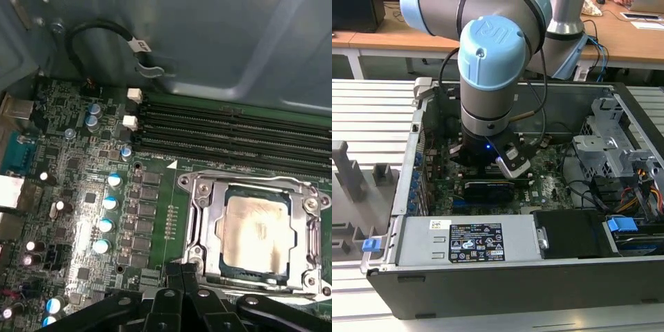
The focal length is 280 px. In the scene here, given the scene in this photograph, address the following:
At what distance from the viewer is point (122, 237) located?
17.1 centimetres

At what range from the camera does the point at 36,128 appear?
177 mm

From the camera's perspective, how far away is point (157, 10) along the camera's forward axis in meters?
0.137

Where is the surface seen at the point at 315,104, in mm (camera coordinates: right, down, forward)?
(104, -43, 192)

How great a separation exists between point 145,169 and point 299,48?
11.2 cm

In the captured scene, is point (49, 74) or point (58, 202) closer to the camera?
point (58, 202)

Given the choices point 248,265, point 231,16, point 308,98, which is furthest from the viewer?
point 308,98

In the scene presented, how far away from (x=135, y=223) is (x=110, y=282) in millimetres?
38

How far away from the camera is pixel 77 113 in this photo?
19.3cm

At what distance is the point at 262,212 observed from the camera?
6.73 inches

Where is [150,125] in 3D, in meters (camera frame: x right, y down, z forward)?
(-0.010, -0.028, 0.190)

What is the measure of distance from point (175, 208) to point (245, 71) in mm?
97

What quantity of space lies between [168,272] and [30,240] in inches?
3.54

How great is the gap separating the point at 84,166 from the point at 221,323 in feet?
0.426

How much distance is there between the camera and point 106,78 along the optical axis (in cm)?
19.4

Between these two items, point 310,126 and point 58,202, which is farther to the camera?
point 310,126

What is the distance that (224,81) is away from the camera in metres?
0.187

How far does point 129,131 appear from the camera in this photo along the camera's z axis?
0.589ft

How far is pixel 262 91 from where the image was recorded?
18.7 cm

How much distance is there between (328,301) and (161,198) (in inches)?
4.69

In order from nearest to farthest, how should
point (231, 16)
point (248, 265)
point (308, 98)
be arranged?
point (231, 16)
point (248, 265)
point (308, 98)

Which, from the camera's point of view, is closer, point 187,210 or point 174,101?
point 187,210

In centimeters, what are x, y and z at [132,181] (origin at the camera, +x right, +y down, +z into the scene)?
(-2.2, 1.0, 18.0)
